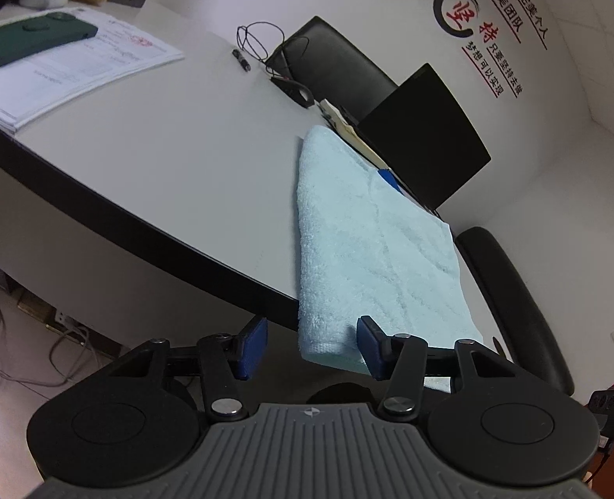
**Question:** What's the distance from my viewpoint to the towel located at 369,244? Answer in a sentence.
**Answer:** The towel located at 369,244 lies at roughly 10.3 inches from the camera.

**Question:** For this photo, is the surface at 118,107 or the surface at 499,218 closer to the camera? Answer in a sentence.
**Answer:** Checking the surface at 118,107 against the surface at 499,218, the one with less depth is the surface at 118,107.

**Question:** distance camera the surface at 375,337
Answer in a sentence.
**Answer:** From the look of it, the surface at 375,337 is 4.5 inches from the camera.

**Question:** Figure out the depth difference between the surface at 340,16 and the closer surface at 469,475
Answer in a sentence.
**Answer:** The front-to-back separation from the surface at 469,475 back to the surface at 340,16 is 51.6 inches.

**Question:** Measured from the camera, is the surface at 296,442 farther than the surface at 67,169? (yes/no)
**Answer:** no

